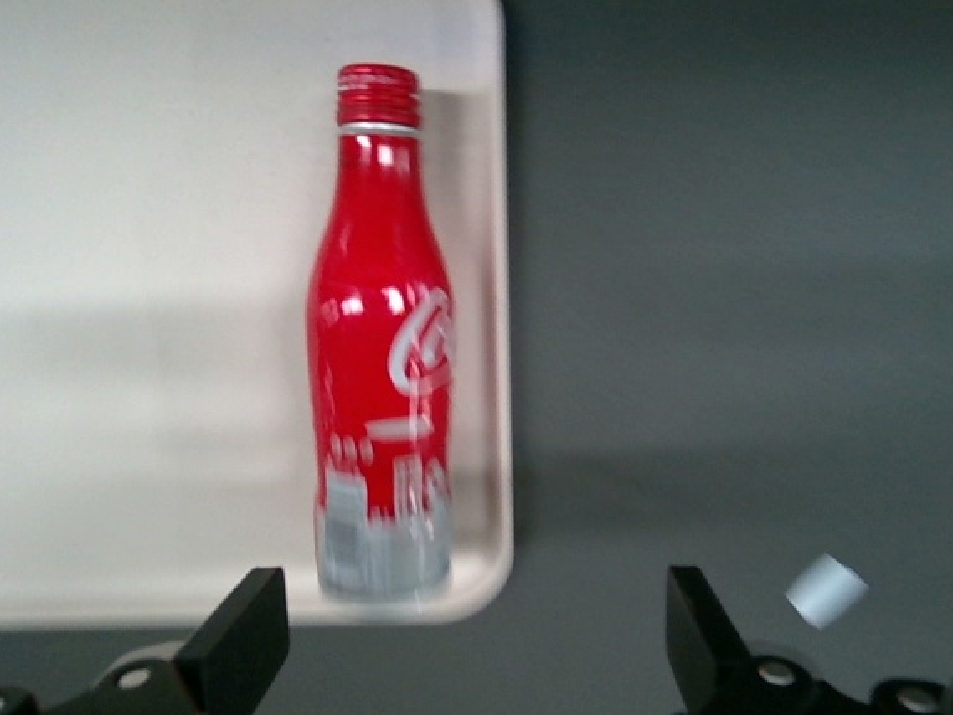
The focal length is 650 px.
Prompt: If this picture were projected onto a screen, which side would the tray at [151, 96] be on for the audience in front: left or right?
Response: Left

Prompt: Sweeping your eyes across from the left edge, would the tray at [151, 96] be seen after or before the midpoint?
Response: Before

